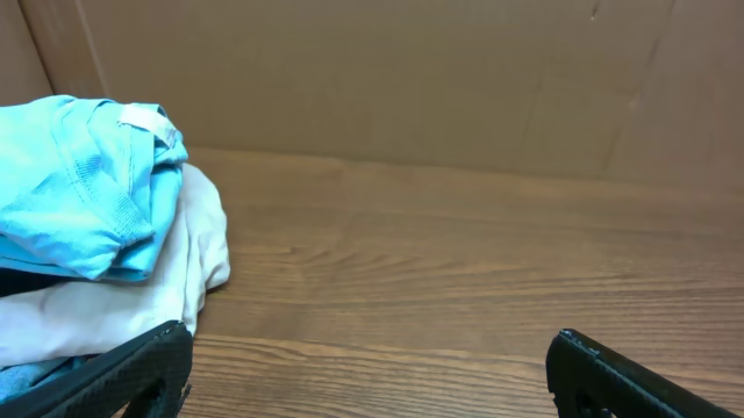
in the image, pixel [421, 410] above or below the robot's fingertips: below
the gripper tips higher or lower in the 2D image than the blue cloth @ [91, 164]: lower
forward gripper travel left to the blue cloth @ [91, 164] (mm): 153
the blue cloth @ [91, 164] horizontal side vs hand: left
